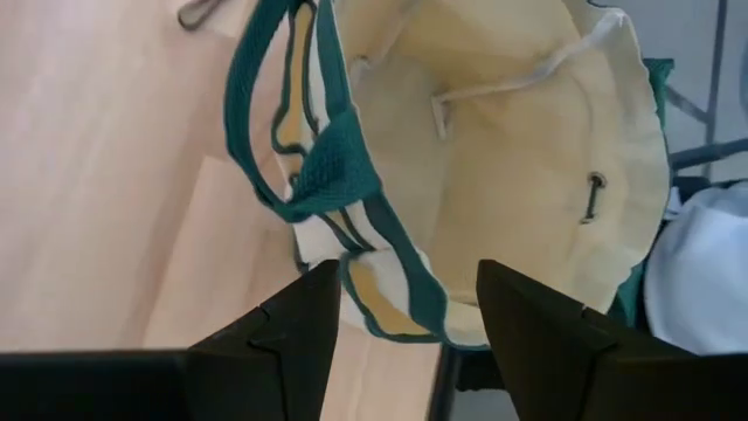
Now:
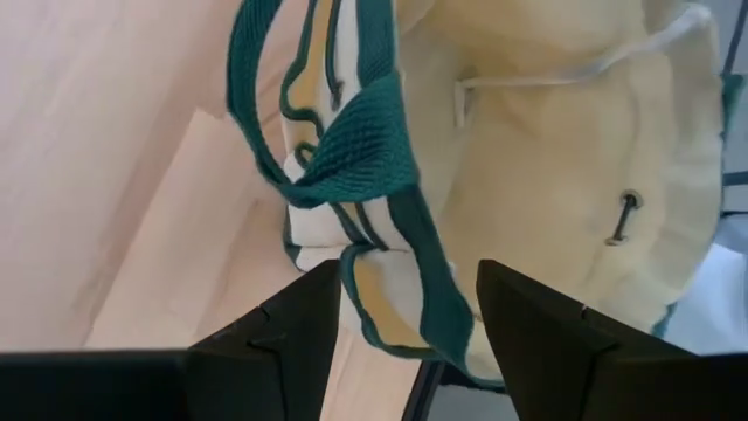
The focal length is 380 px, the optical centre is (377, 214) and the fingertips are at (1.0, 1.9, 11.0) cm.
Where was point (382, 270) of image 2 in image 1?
[373, 270]
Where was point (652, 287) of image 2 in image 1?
[623, 254]
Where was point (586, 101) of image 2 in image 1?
[544, 99]
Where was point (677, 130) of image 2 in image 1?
[621, 114]
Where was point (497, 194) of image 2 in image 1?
[484, 193]
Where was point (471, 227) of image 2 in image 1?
[464, 225]
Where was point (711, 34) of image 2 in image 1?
[630, 30]
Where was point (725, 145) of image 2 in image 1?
[662, 121]
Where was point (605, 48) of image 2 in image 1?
[549, 53]
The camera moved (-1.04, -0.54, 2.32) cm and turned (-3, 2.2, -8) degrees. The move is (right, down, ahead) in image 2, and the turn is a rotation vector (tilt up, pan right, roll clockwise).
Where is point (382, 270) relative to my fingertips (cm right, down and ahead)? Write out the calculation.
Match in image 1: (373, 270)
Lens distortion: small
With the camera's turn undone = (373, 270) rotated by (3, -2.2, 8) degrees = (352, 248)
Parallax in x = 352 - 382 = -30 px
Pixels from centre = 352 - 377 = -25 px
Depth = (focal length × move right - pixels from centre × move ahead) / parallax = (380 × (-1.04) - (-25) × 2.32) / (-30) = (-395.2 - (-58)) / (-30) = -337.2 / (-30) = 11.2 cm
Right of the camera = (x - centre x) × depth / focal length = (382 - 377) × 11.2 / 380 = 0.1 cm
Down from the camera = (y - centre y) × depth / focal length = (270 - 214) × 11.2 / 380 = 1.7 cm
Offset = (right, down, depth) - fingertips = (0.1, 1.7, 11.2) - (1.0, 1.9, 11.0) = (-0.9, -0.2, 0.2) cm
Between the fingers? yes
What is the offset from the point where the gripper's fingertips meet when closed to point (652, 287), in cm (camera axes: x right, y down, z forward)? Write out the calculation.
Match in image 1: (623, 254)
Lens distortion: small
With the camera's turn undone = (623, 254) rotated by (3, -2.2, 8) degrees = (595, 265)
Parallax in x = 595 - 652 = -57 px
Pixels from centre = 595 - 377 = 218 px
Depth = (focal length × move right - pixels from centre × move ahead) / parallax = (380 × (-1.04) - 218 × 2.32) / (-57) = (-395.2 - 505.76) / (-57) = -900.96 / (-57) = 15.8 cm
Right of the camera ≈ 11.6 cm
Down from the camera ≈ 3.1 cm
Offset = (right, down, depth) - fingertips = (11.6, 3.1, 15.8) - (1.0, 1.9, 11.0) = (10.6, 1.2, 4.8) cm
Between the fingers? no
